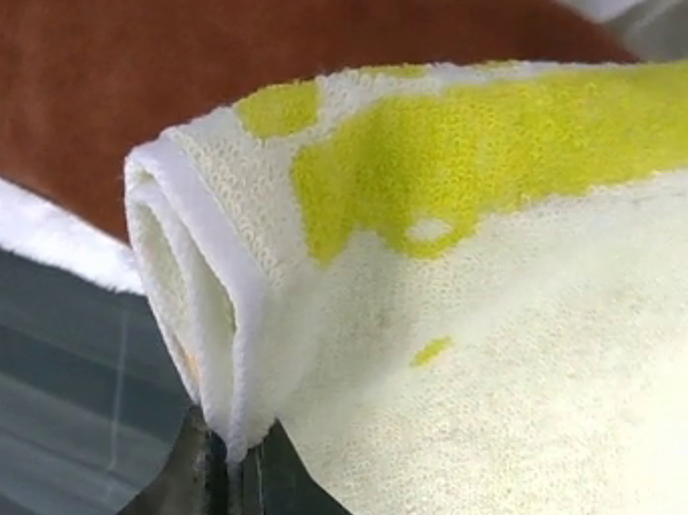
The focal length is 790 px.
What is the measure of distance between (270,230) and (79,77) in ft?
0.692

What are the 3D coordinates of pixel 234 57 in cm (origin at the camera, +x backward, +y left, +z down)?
(-27.1, 3.8, -6.7)

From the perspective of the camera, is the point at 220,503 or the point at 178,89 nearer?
the point at 220,503

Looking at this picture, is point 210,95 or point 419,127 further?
point 210,95

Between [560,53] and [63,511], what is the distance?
355mm

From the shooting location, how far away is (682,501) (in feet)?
0.634

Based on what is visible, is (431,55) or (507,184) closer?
(507,184)

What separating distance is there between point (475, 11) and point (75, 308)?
242 millimetres

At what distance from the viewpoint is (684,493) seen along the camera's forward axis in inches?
7.59

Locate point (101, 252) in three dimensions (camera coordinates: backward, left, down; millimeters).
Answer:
(-332, 104, -2)

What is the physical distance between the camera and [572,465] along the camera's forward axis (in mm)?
182

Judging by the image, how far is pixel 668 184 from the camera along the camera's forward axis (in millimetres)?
153

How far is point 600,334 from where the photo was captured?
0.172 meters

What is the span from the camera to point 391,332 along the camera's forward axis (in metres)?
0.149

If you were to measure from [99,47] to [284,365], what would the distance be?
7.89 inches

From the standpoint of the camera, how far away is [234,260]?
0.348ft

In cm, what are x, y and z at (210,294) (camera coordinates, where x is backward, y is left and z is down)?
(-11.2, 1.9, 0.5)

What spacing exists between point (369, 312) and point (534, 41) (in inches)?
4.86

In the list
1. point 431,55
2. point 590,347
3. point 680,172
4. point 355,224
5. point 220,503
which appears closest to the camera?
point 220,503

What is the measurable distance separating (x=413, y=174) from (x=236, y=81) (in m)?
0.156

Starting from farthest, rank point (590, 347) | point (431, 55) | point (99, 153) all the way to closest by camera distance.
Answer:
point (99, 153) > point (431, 55) > point (590, 347)

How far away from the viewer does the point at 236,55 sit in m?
0.270

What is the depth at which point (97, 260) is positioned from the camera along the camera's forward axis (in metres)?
0.335
